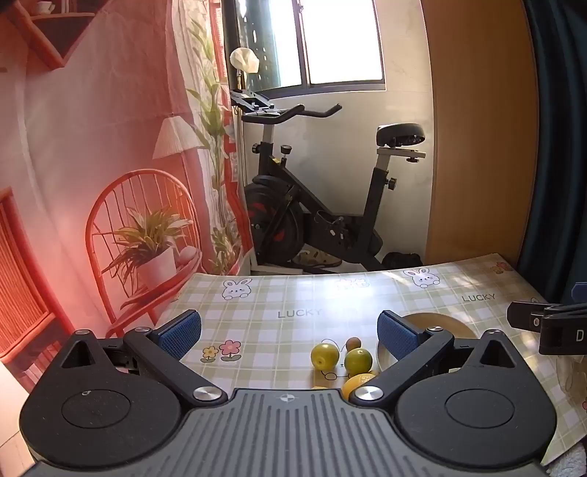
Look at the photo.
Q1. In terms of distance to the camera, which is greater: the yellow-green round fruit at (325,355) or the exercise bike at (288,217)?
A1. exercise bike

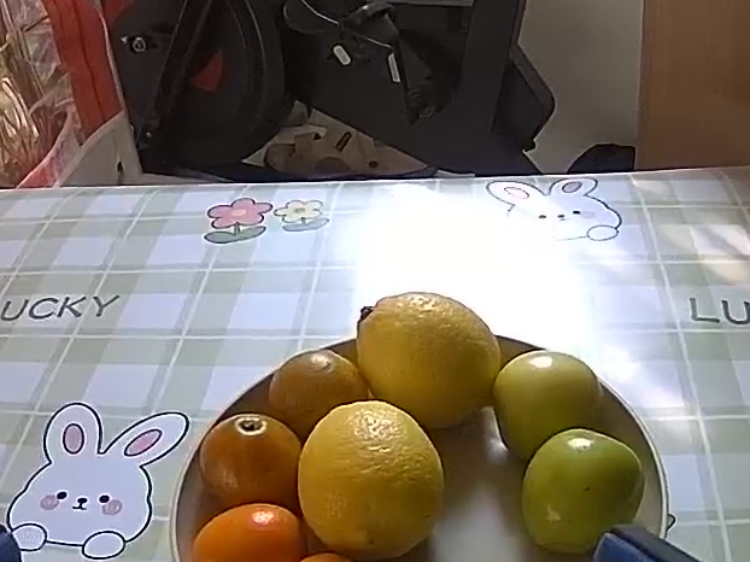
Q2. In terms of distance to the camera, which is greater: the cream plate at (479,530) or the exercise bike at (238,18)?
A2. exercise bike

